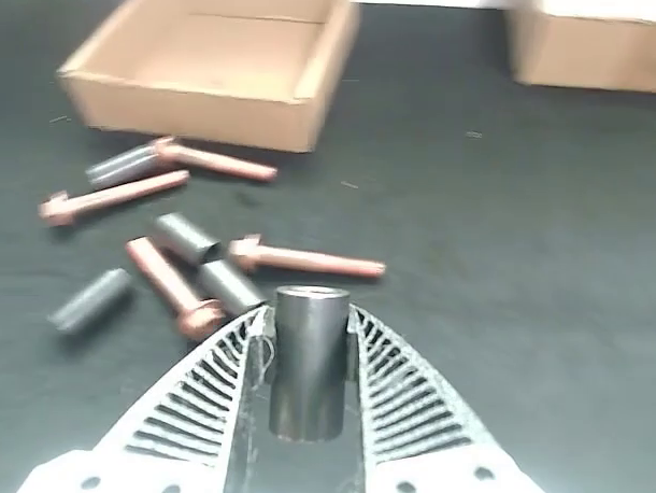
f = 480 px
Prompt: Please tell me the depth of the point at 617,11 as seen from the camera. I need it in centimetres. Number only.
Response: 31.0

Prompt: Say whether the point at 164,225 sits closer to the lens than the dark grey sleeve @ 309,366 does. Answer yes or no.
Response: No.

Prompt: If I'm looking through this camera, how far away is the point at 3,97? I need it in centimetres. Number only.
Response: 35.6

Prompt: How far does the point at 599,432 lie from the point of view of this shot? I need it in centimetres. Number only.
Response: 20.0

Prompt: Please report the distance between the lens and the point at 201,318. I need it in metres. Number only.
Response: 0.226

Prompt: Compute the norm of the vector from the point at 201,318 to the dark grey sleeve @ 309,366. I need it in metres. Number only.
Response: 0.115

